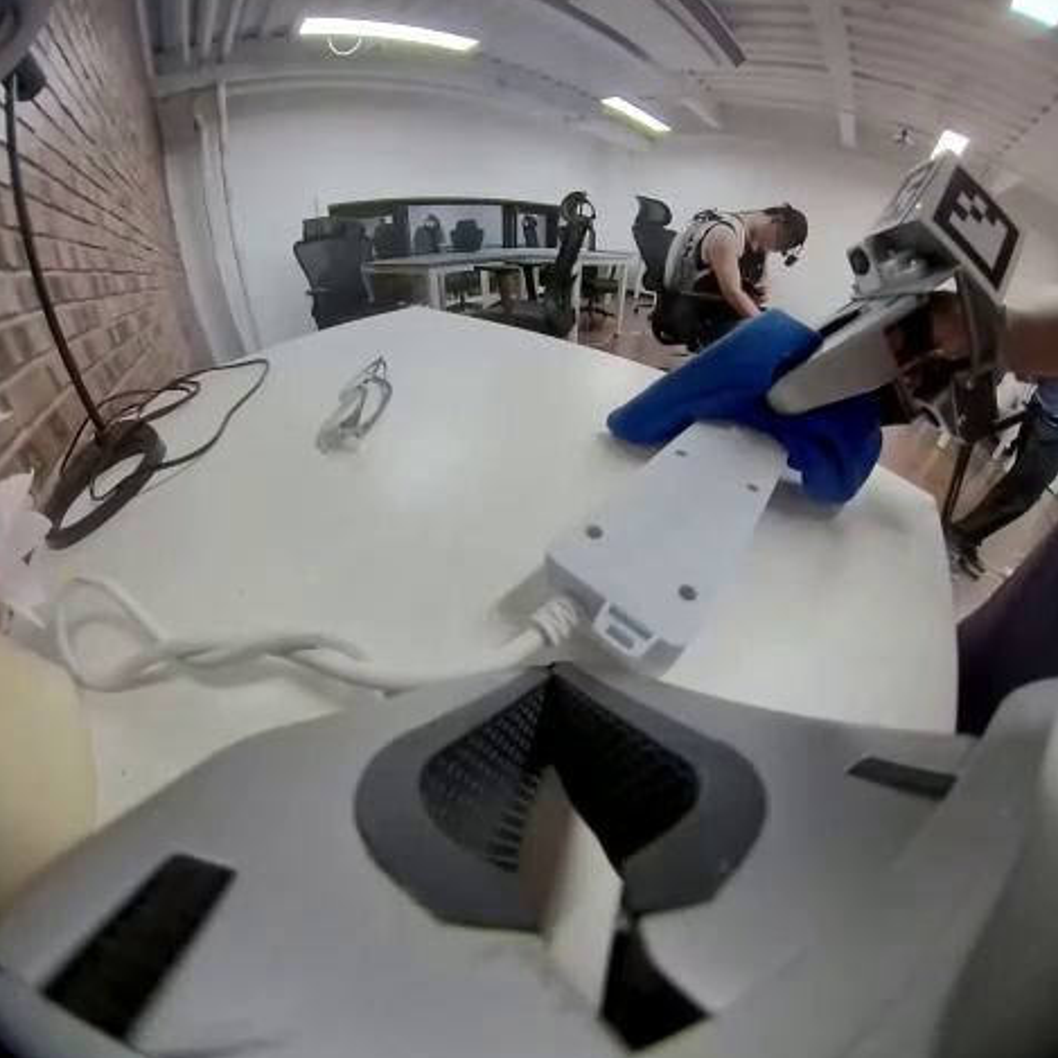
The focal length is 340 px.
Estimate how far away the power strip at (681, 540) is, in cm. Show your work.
Real size ≈ 5.8 cm
Edge pixels: (616, 494), (734, 578)
Size in the image = √((734 - 616)² + (578 - 494)²) = 145 px
Distance = focal length · real size / size in the image = 340 · 5.8 / 145 = 13.6 cm
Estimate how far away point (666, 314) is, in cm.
174.3
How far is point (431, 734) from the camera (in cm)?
6.5
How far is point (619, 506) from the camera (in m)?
0.136
